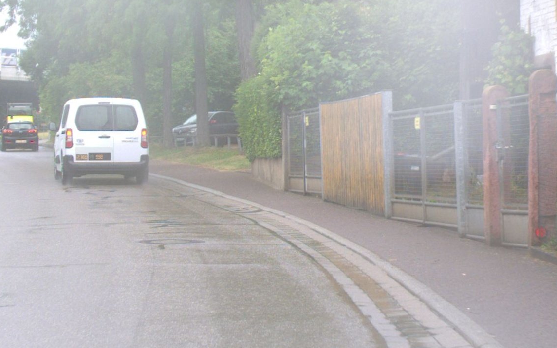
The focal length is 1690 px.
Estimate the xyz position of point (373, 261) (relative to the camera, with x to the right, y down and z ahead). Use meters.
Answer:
(0.93, 0.85, 16.53)

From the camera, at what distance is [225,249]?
56.8ft

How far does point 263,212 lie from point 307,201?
1831 millimetres

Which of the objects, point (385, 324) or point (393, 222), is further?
point (393, 222)

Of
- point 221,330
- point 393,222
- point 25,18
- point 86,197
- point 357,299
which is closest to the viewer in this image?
point 221,330

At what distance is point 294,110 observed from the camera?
99.8ft

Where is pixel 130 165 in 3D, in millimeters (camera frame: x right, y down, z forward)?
(-2981, -170, 34056)

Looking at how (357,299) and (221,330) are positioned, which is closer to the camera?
(221,330)

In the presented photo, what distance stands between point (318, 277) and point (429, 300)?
191cm

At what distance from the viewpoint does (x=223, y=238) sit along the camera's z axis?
19237 mm

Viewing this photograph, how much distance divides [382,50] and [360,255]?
13936mm

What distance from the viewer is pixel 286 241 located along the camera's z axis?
18.9 metres

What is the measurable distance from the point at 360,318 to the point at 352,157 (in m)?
13.4

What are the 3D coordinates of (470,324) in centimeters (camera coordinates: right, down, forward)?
(131, 102, 1151)

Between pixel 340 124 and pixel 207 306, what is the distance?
45.1 ft

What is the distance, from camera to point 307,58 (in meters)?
30.4

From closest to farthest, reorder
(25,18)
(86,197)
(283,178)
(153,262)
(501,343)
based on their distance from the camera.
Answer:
(501,343) < (153,262) < (86,197) < (283,178) < (25,18)

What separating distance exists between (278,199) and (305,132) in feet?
9.81

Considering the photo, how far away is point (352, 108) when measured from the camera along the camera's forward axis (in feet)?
83.3

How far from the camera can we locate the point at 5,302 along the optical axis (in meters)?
13.2

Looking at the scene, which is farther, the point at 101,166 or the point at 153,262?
the point at 101,166

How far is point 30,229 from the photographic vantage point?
2110 cm

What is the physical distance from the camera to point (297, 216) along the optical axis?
2378 cm
